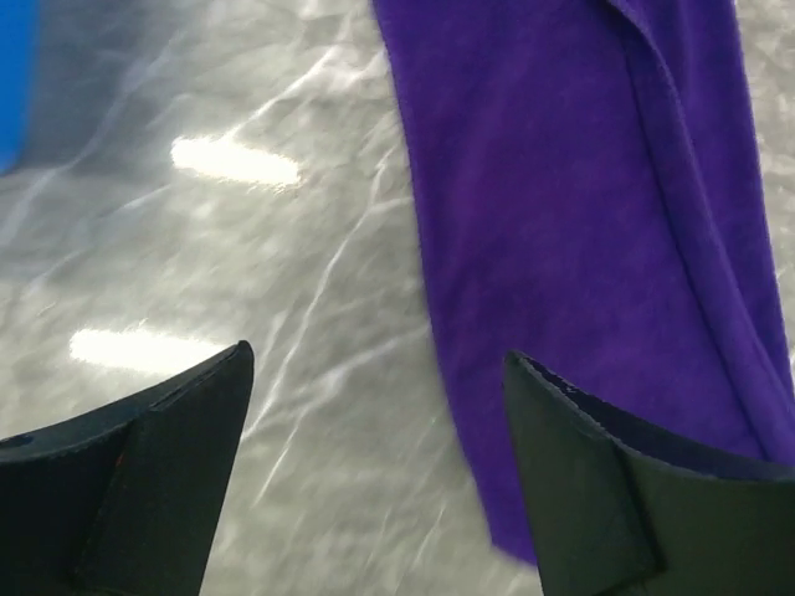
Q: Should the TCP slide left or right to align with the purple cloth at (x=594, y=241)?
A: Right!
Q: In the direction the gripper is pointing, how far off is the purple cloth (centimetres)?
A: Still 12.1 cm.
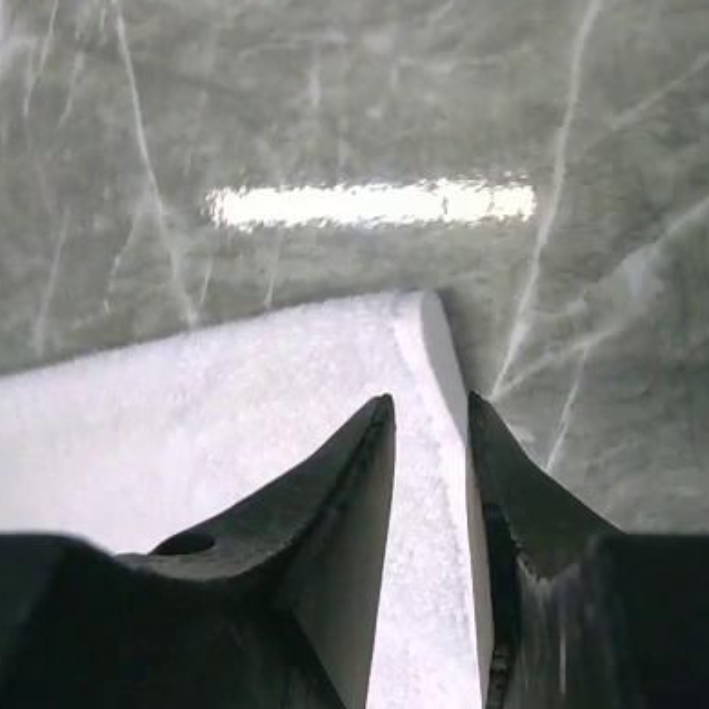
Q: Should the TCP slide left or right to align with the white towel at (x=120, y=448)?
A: Left!
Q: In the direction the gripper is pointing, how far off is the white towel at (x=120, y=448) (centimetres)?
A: Still 4.3 cm.
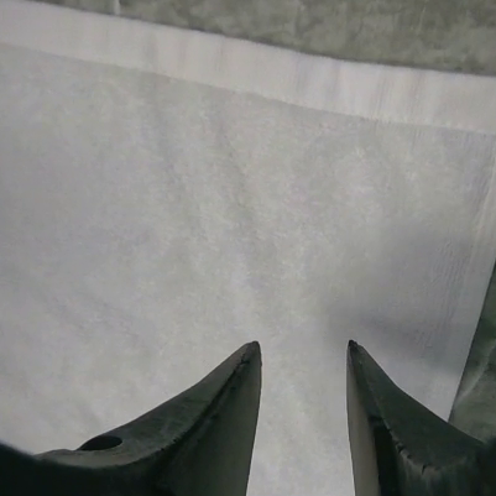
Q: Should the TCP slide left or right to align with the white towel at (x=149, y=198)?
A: Left!
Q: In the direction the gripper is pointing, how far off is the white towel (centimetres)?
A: Still 6.4 cm.
